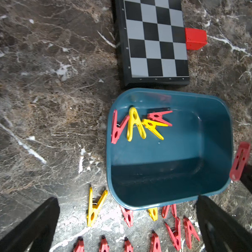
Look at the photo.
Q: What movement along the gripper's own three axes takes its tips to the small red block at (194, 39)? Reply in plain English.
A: 0.149 meters to the right, 0.099 meters up and 0.281 meters forward in the hand's frame.
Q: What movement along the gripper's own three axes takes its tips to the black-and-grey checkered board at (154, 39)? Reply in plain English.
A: 0.055 meters to the right, 0.098 meters up and 0.241 meters forward in the hand's frame.
